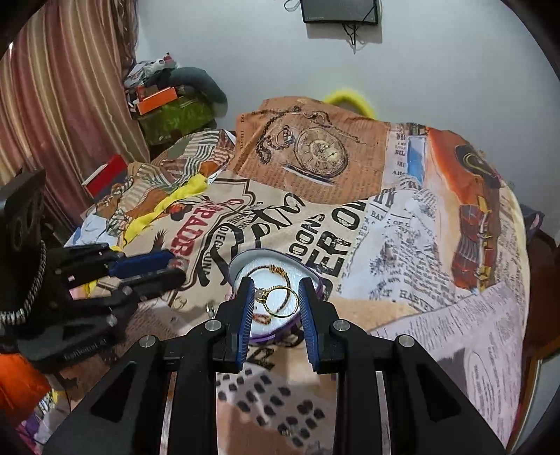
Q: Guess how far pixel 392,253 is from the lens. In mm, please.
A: about 228mm
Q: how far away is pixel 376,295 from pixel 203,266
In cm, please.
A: about 21.3cm
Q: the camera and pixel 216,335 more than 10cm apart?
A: no
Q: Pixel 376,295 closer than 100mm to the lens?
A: no
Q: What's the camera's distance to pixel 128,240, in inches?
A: about 16.4in
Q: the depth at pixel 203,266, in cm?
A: about 27.4cm
